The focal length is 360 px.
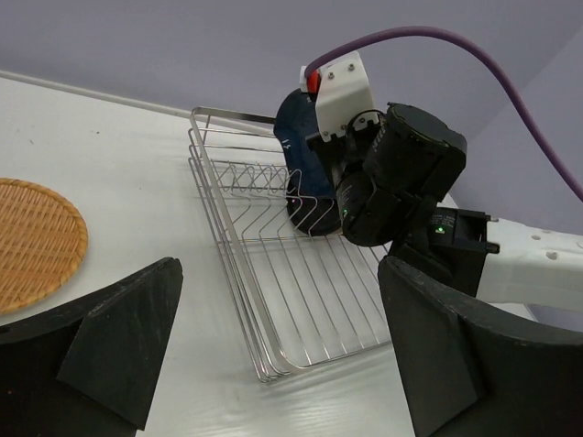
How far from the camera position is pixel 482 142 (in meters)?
0.979

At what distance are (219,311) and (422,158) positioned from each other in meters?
0.310

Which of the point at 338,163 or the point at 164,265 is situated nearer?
the point at 164,265

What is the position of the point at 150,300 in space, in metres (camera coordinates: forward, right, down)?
(0.118, -0.047, 0.027)

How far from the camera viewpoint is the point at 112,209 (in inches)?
19.02

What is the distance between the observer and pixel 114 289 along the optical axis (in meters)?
0.105

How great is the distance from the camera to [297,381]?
43.6cm

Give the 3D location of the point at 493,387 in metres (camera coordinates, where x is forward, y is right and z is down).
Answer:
(0.066, 0.038, 0.032)

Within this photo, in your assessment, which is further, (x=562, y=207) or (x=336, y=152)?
(x=562, y=207)

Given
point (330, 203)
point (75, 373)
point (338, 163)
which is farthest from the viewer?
point (330, 203)

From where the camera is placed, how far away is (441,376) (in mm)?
90

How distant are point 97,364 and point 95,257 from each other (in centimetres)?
39.0

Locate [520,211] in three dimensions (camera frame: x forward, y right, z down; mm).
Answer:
(869, 562, -18)

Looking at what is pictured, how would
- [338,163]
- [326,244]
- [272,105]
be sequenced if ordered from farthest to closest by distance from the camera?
[272,105], [326,244], [338,163]

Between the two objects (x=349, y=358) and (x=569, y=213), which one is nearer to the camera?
(x=349, y=358)

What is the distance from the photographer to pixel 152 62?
0.624 m

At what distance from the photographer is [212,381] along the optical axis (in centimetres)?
39.4

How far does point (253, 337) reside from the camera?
1.458 feet

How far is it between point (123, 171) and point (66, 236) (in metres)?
0.147

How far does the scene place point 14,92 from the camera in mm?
543

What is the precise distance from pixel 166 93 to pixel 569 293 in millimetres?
674

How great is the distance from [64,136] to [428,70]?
0.710m

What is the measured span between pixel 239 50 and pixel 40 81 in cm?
33.2
